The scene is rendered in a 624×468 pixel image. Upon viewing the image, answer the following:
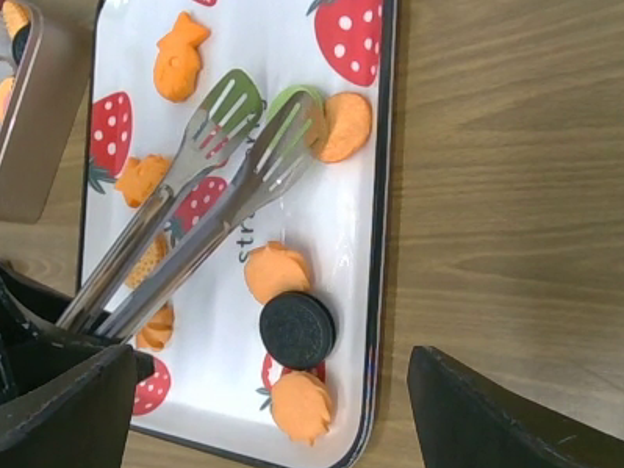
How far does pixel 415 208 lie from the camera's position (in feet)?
1.112

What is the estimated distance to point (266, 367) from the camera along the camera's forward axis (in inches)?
14.89

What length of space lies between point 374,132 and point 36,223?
34.7cm

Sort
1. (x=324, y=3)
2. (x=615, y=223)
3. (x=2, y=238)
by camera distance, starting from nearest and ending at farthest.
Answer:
(x=615, y=223), (x=324, y=3), (x=2, y=238)

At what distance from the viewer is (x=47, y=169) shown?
20.69 inches

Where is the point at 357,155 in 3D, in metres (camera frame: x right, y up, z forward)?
(0.026, 0.044, 0.357)

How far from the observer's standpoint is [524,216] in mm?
307

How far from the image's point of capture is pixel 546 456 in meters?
0.079

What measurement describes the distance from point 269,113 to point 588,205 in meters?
0.195

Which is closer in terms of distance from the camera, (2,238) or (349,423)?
(349,423)

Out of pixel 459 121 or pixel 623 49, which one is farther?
pixel 459 121

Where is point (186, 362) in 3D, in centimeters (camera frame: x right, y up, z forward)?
(-8.7, -8.9, 41.7)

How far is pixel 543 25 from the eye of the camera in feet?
1.023

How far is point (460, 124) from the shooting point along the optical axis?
33.0 cm

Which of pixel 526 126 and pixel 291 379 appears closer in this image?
pixel 526 126

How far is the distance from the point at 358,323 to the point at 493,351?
0.237 feet

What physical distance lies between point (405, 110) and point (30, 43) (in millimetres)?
306

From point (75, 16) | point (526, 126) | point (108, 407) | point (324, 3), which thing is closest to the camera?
point (108, 407)

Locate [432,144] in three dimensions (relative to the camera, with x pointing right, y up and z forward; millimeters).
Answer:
(64, 48, 337)

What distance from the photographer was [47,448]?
0.088m

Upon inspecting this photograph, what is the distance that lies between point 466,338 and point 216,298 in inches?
6.70

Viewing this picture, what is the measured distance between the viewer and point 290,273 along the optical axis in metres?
0.354

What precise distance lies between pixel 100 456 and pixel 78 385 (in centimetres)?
1.9
